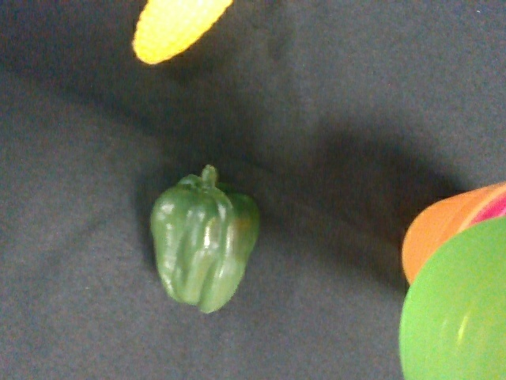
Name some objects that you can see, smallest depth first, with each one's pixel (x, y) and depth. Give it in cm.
- orange plastic cup: [445, 218], 19.3 cm
- green bell pepper: [205, 233], 20.1 cm
- yellow corn cob: [165, 28], 22.1 cm

